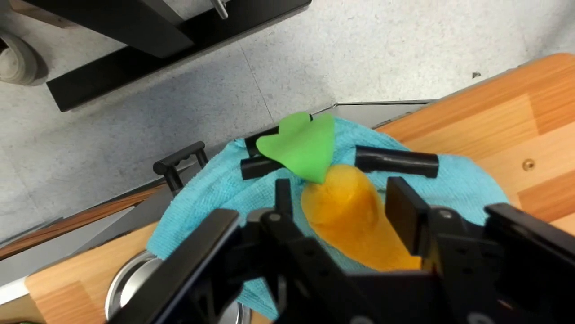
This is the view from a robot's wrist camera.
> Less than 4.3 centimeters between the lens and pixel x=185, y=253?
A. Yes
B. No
B. No
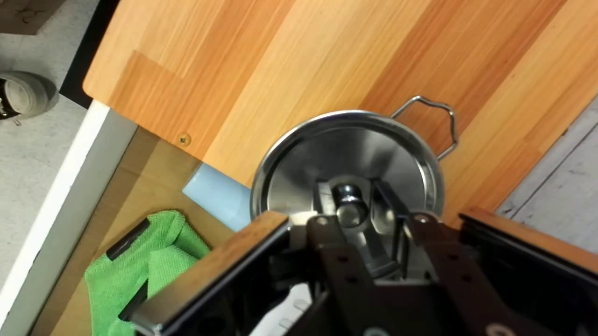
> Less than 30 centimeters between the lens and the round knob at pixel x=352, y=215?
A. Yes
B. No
A. Yes
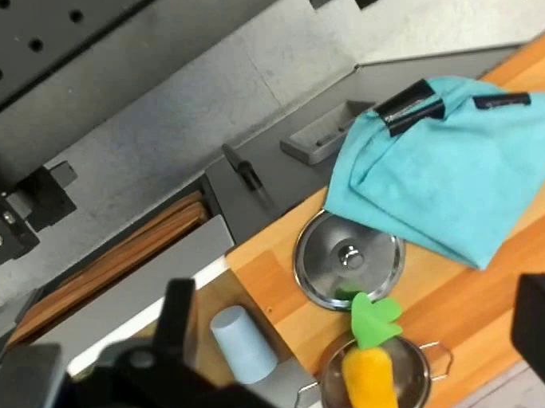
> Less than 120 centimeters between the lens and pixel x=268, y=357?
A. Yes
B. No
A. Yes
